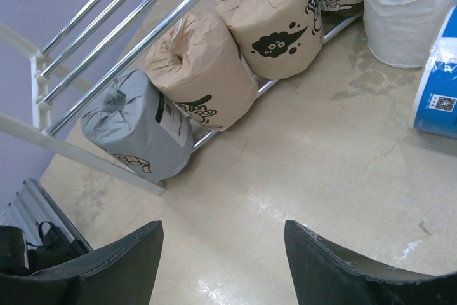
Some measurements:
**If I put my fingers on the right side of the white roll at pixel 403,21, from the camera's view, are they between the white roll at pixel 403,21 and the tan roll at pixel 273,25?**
No.

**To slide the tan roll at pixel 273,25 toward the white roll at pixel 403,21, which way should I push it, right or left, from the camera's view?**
Right.

